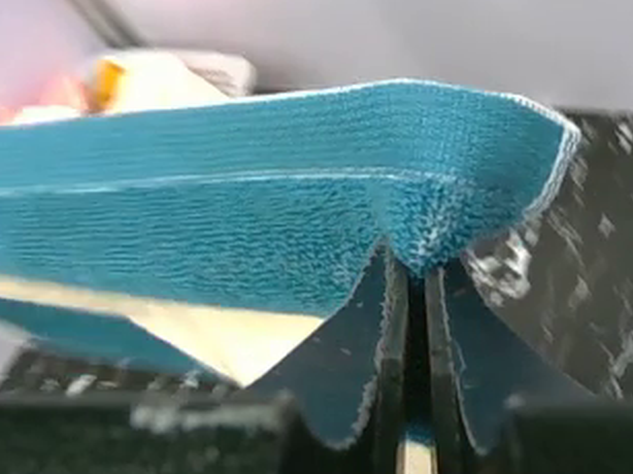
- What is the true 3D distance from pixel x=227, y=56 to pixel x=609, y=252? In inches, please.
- That's roughly 18.6 in.
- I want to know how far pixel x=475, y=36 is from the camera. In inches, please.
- 30.0 in, roughly.
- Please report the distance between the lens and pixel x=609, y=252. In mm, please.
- It's 692 mm away.
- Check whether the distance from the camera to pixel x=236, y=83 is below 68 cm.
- Nope
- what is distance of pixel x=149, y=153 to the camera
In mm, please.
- Depth: 176 mm.
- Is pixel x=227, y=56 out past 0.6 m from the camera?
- Yep
